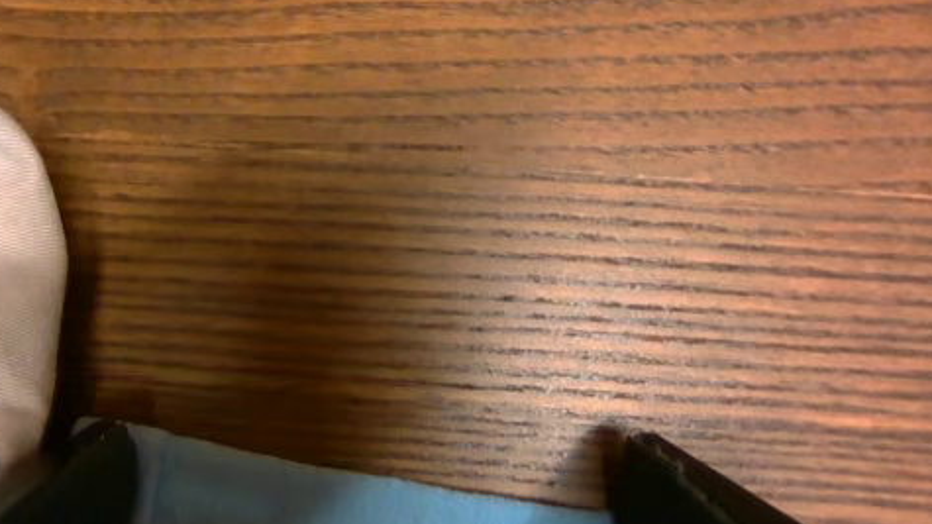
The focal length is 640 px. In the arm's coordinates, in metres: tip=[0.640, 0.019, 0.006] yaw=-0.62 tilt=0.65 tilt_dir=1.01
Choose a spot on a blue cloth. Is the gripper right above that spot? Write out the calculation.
Blue cloth: at (246, 517)
Spot straight below the gripper: (376, 452)
Offset right in the picture ≈ -0.020 m
Offset up in the picture ≈ -0.011 m
Picture right, in the arm's axes = (cos(yaw), sin(yaw)) = (cos(-0.62), sin(-0.62)) = (0.814, -0.581)
Picture up, in the arm's axes = (-sin(yaw), cos(yaw)) = (0.581, 0.814)
Move = offset right × picture right + offset up × picture up = -0.020 × (0.814, -0.581) + (-0.011) × (0.581, 0.814) = (-0.023, 0.003) m
Goal = tip + move = (0.640, 0.019) + (-0.023, 0.003) = (0.617, 0.022) m
Distance to move = √((-0.023)² + 0.003²) = 0.023 m
Lined up (within 0.02 m)? 0.023 ≥ 0.02, so no
